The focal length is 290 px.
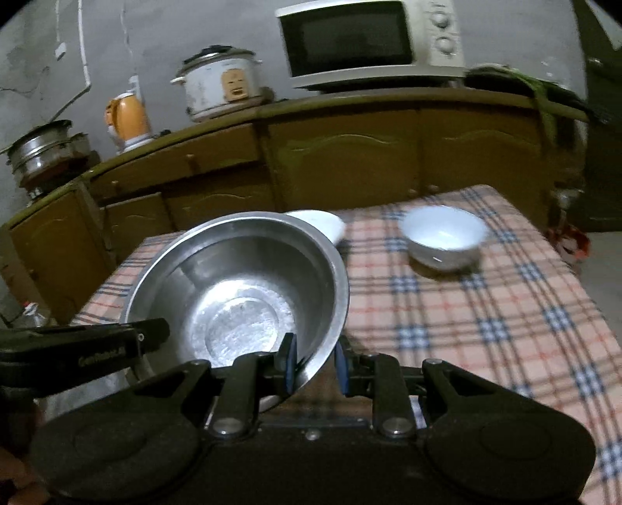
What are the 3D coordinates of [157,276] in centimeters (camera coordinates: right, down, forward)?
(-11.9, 0.3, 20.1)

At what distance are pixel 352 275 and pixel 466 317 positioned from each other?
0.580 ft

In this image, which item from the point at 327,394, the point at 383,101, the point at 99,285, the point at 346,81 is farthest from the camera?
the point at 99,285

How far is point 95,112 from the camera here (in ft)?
3.672

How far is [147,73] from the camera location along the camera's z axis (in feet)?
3.251

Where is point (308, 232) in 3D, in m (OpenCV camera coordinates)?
(-0.002, -0.026, 0.191)

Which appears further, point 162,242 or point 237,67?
point 237,67

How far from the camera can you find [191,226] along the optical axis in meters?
0.874

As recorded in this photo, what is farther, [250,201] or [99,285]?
[99,285]

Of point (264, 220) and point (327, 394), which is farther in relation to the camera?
point (327, 394)

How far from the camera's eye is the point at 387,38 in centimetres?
52.9

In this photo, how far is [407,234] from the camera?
40.2 centimetres

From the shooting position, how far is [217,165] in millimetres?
715

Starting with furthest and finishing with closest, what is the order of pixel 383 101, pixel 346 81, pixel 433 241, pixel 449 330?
pixel 346 81 → pixel 383 101 → pixel 433 241 → pixel 449 330

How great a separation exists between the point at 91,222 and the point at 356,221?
3.393 ft

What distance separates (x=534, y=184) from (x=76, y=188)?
153.7cm

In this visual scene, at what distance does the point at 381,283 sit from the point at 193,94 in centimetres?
84.2

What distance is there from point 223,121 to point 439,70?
571 millimetres

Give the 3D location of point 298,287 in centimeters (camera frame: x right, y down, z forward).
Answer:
(-0.9, 1.1, 19.6)

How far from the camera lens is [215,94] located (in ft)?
2.449

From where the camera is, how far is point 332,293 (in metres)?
0.162

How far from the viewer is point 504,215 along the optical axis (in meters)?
0.474

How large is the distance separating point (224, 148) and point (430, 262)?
23.18 inches
